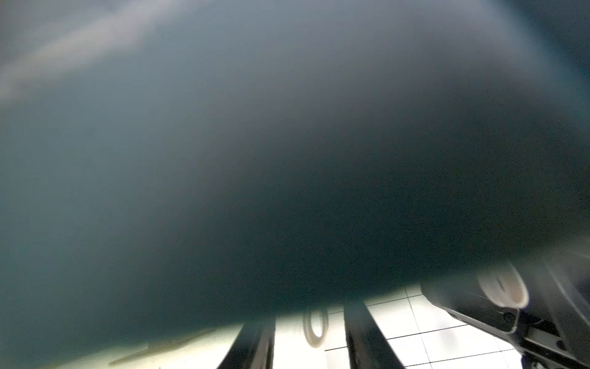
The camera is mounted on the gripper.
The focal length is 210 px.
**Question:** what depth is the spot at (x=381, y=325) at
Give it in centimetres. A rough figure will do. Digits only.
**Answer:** 59

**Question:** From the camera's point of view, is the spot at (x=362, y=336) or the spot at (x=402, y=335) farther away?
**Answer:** spot at (x=402, y=335)

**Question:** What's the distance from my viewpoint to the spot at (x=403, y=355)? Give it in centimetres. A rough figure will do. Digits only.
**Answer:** 55

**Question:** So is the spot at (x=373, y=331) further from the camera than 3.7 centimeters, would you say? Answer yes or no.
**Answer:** yes

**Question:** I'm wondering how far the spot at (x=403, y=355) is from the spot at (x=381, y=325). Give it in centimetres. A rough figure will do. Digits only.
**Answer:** 8

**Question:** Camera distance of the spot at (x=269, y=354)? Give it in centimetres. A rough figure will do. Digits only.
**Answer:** 9

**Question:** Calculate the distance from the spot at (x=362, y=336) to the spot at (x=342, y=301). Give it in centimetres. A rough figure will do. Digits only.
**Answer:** 2

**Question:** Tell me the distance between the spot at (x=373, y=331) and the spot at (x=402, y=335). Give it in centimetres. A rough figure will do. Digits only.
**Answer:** 65

